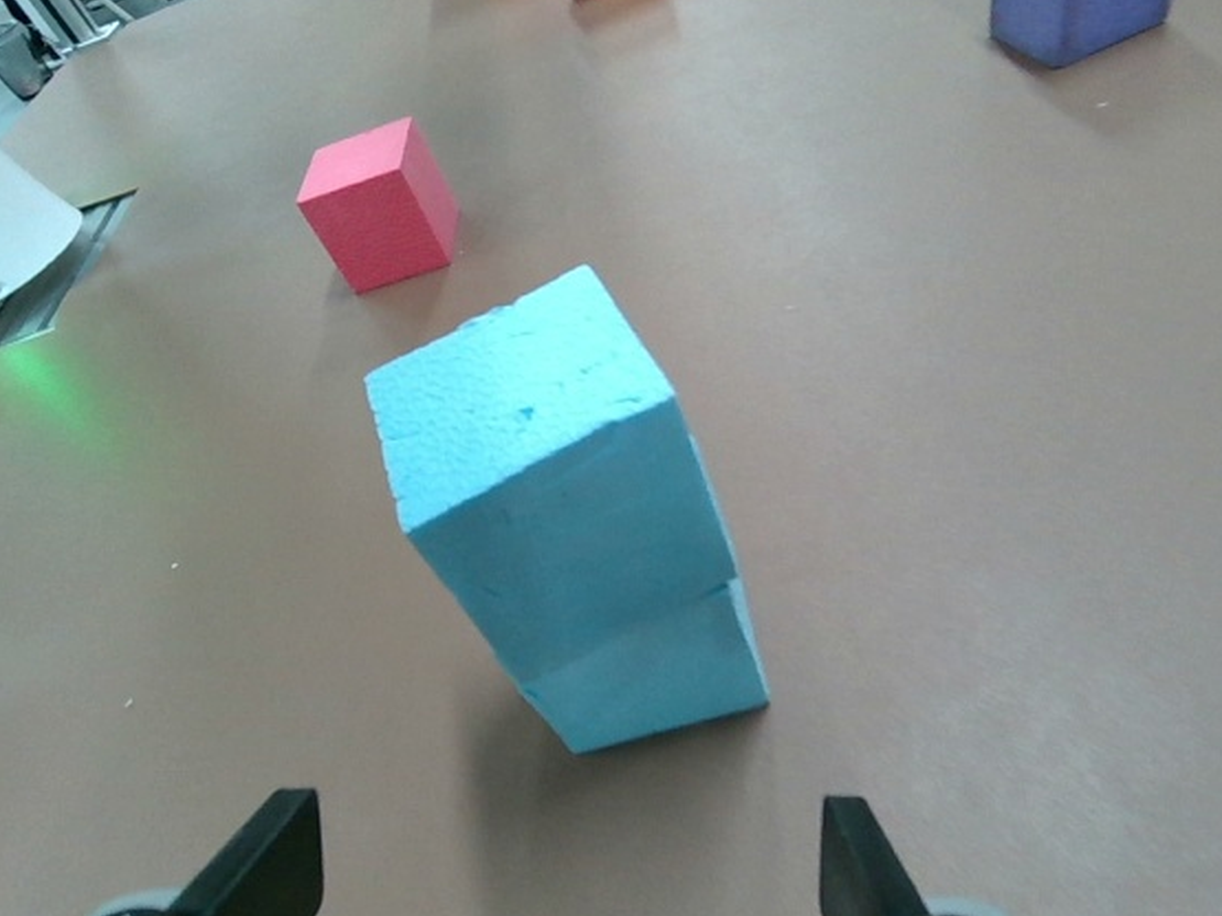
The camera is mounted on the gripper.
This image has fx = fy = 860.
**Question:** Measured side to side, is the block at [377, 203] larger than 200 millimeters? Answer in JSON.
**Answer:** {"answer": false}

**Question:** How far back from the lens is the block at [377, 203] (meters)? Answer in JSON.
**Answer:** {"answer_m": 0.444}

